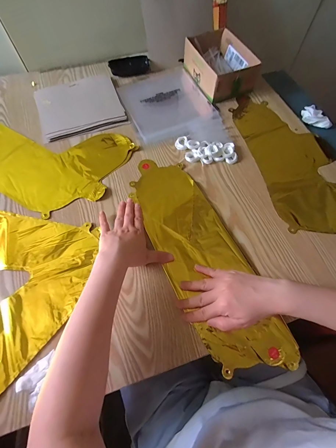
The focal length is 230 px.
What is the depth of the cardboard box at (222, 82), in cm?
59.8
